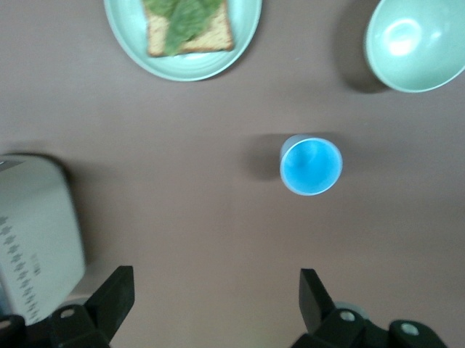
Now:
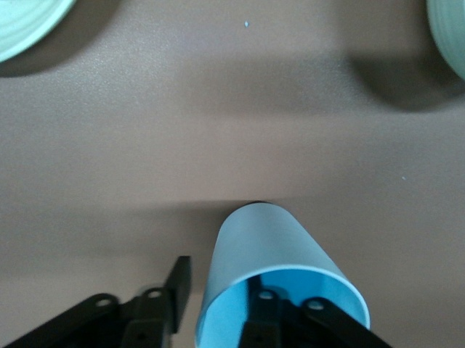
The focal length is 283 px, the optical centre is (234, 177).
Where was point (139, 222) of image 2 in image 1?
[246, 144]
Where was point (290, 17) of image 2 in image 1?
[314, 56]
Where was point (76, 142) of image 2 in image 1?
[224, 107]
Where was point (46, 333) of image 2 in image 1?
on the gripper
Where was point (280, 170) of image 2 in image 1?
[309, 120]
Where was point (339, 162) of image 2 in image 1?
[335, 116]
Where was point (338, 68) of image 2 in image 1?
[334, 76]
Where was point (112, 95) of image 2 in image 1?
[241, 88]
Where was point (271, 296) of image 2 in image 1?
on the gripper
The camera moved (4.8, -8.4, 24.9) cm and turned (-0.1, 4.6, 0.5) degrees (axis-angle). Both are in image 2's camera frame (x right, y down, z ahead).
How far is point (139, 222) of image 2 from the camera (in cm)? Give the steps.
Same point in image 1: (246, 144)
Lens distortion: small
With the camera's turn undone = (246, 144) rotated by (0.1, -4.6, -0.5) degrees = (223, 143)
Parallax in x = 223 - 139 = 84 px
Pixels from centre = 223 - 234 = -11 px
Depth = (focal length · move right - pixels from centre · move ahead) / parallax = (283 · 4.8 - (-11) · 24.9) / 84 = (1358.4 - (-273.9)) / 84 = 1632.3 / 84 = 19.4 cm
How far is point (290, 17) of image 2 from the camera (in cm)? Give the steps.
Same point in image 1: (314, 56)
Lens distortion: small
With the camera's turn undone = (314, 56) rotated by (0.1, -4.6, -0.5) degrees = (289, 57)
Parallax in y = 57 - 17 = 40 px
Pixels from centre = 57 - 177 = -120 px
Depth = (focal length · move down - pixels from centre · move ahead) / parallax = (283 · (-8.4) - (-120) · 24.9) / 40 = (-2377.2 - (-2988)) / 40 = 610.8 / 40 = 15.3 cm
